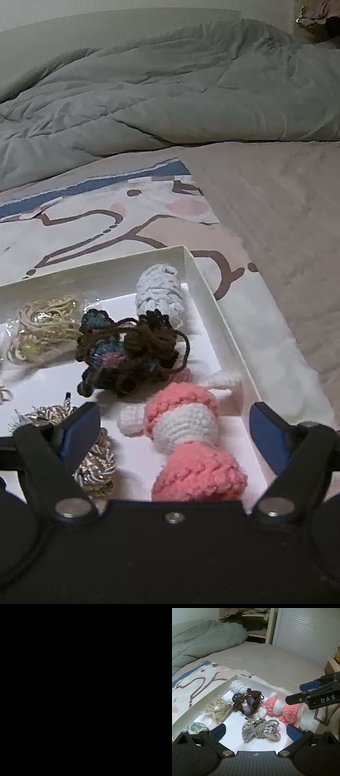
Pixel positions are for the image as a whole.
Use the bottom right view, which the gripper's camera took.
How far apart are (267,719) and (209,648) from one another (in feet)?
2.386

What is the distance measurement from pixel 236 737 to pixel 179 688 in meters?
0.353

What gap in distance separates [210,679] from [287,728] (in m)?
0.393

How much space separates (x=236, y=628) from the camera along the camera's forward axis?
2.893ft

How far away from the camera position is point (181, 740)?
6.6 cm

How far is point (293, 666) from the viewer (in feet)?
2.137

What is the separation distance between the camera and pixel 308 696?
0.393 ft

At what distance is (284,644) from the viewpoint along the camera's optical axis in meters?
0.930

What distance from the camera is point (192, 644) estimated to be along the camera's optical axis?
58.4 cm

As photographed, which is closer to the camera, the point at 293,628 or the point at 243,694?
the point at 243,694

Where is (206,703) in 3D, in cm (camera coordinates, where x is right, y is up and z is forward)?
(-15.9, -3.2, 27.7)

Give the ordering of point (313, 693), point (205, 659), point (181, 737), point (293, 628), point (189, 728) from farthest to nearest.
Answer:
point (293, 628) → point (205, 659) → point (189, 728) → point (313, 693) → point (181, 737)

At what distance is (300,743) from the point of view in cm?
6.6

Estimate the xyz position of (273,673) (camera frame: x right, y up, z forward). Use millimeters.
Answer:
(98, 102, 530)

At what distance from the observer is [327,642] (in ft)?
2.164

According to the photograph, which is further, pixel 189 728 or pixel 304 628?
pixel 304 628

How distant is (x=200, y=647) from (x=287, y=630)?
83.8 centimetres
